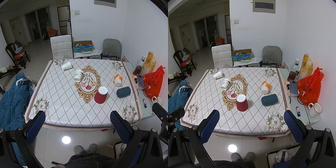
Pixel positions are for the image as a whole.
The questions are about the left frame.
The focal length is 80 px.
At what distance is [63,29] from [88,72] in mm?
3973

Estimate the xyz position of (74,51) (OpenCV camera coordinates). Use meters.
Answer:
(-0.173, -0.614, 1.383)

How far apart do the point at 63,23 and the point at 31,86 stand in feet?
12.540

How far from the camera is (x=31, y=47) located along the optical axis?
3.101 m

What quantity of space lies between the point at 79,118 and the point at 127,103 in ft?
1.270

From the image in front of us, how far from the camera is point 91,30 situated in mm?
1245

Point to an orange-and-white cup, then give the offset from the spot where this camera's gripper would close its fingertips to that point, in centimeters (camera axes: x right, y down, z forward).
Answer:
[117,80], offset (29.2, -7.3, 48.2)

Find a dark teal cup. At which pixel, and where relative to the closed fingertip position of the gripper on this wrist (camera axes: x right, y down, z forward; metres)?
(123, 92), offset (0.311, 0.017, 0.414)

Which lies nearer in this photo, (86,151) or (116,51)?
(86,151)

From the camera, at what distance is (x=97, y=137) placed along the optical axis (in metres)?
0.969

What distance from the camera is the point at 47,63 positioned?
82.80 inches

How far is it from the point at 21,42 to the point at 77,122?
515.4cm

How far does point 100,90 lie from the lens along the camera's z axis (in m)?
0.491

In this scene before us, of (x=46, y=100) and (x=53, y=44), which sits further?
(x=53, y=44)

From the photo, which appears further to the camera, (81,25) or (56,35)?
(56,35)

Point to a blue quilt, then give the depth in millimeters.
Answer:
[11, 103], 800 millimeters

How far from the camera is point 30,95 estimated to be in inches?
37.13

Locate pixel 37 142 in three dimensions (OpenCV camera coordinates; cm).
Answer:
(-72.1, 92.3, 82.5)

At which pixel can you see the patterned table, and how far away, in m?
[63, 98], 0.566 m

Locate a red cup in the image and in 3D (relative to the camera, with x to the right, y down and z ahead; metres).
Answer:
[100, 95], at (0.106, 0.071, 0.485)

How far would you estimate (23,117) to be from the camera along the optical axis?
0.750 metres

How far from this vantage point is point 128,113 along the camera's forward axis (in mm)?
490
